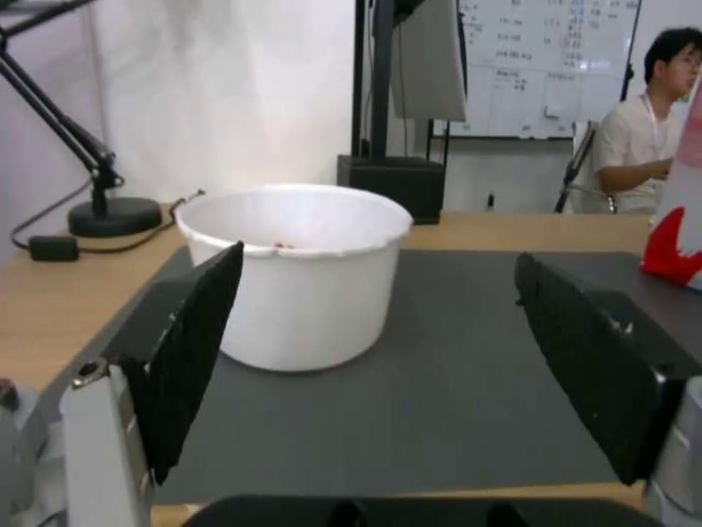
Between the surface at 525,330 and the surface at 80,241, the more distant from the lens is the surface at 80,241.
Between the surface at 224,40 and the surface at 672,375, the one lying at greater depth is the surface at 224,40.
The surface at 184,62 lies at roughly 742mm from the camera.
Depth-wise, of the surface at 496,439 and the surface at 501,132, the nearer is the surface at 496,439.
